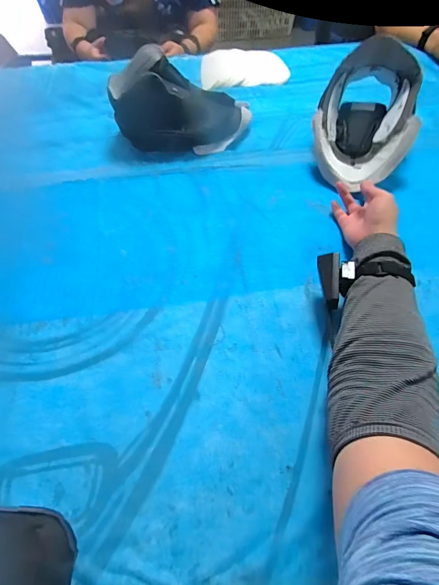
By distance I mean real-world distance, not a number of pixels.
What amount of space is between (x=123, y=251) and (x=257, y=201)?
25.3cm

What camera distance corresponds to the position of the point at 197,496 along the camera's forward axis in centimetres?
38.4

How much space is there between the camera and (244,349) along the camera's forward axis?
0.482m

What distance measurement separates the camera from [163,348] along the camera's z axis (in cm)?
48.0

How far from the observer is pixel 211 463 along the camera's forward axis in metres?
0.403

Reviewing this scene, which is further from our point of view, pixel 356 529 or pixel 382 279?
pixel 382 279

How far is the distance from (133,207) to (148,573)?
20.70 inches

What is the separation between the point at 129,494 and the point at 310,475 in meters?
0.197

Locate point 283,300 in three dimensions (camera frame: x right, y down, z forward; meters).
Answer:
(0.093, 0.011, 0.517)

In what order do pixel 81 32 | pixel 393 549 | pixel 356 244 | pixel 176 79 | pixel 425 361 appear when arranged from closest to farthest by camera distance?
pixel 393 549, pixel 425 361, pixel 356 244, pixel 176 79, pixel 81 32

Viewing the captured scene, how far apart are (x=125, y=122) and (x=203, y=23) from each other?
2.725ft

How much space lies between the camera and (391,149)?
0.619 m

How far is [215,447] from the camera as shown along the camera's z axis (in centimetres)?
41.3

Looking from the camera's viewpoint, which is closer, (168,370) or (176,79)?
(168,370)

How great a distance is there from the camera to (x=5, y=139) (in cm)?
76.7

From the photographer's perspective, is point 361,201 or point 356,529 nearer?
point 356,529

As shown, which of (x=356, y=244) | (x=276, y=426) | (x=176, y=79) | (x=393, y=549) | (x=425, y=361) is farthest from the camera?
(x=176, y=79)

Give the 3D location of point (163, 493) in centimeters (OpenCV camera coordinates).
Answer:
(-6.0, 21.7, 38.4)

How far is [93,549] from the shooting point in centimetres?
35.7

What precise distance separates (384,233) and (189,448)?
0.385 metres

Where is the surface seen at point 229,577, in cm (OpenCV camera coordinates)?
(0.9, 27.4, 34.3)

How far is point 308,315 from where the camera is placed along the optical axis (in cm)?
49.9

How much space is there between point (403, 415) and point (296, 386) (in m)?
0.168
